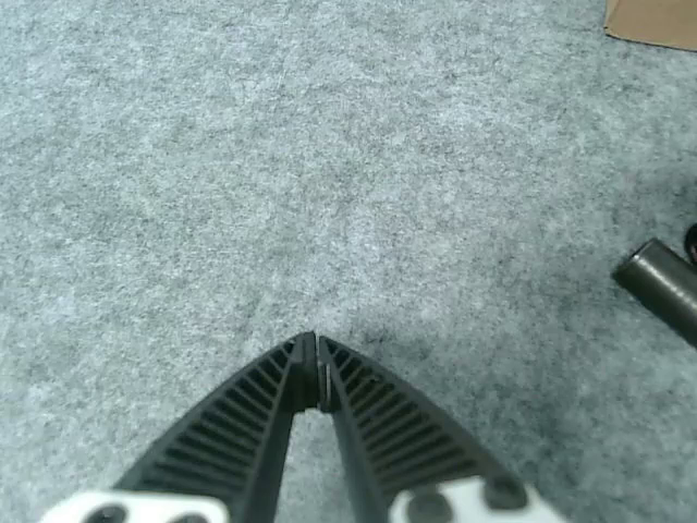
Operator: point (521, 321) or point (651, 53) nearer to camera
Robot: Point (521, 321).
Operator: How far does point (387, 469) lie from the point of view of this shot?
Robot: 8.4 cm.
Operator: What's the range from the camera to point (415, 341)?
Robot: 16.2 cm.
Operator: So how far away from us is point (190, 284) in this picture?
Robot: 17.3 cm.
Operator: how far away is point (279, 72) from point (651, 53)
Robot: 15.8 cm.
